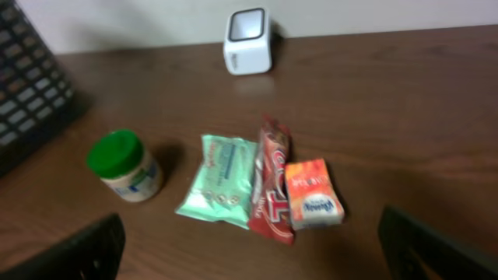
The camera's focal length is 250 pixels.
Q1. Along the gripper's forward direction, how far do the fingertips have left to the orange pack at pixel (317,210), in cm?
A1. Around 13 centimetres

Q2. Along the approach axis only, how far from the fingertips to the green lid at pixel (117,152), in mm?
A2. Around 195 millimetres

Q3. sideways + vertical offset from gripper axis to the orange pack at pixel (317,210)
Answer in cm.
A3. Right by 7 centimetres and down by 10 centimetres

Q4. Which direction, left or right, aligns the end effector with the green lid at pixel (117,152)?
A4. Left

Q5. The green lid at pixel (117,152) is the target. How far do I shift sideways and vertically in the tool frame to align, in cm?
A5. Left by 16 centimetres and down by 7 centimetres

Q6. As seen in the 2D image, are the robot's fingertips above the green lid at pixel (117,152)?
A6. No

